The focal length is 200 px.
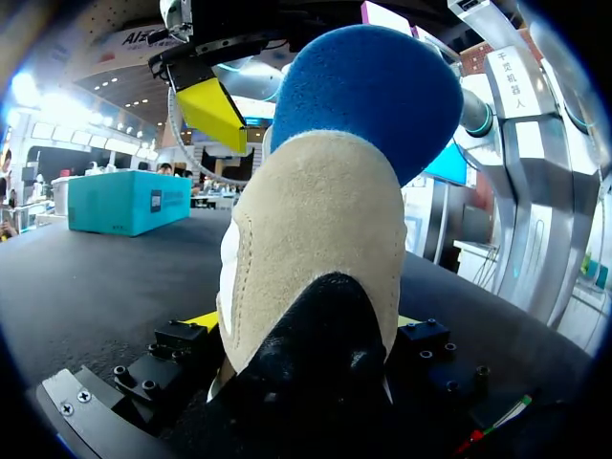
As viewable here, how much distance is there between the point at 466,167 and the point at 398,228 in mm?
2189

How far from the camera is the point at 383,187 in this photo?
6.2cm

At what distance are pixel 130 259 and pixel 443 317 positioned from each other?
41.2cm

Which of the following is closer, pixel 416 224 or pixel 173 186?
pixel 173 186

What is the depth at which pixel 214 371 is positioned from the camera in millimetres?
65

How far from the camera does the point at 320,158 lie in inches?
2.38

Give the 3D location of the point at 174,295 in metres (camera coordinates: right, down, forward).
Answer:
(-0.128, 0.061, 0.164)

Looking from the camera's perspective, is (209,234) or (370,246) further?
(209,234)

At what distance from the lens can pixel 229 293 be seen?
62 millimetres

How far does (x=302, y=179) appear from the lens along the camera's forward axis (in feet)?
0.198

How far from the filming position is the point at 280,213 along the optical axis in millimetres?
60

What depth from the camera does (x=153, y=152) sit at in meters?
5.099

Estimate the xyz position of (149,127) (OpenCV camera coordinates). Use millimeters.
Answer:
(-5534, -3828, 4910)

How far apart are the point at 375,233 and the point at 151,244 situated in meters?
0.387

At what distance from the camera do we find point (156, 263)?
0.226 meters

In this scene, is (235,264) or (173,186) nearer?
(235,264)
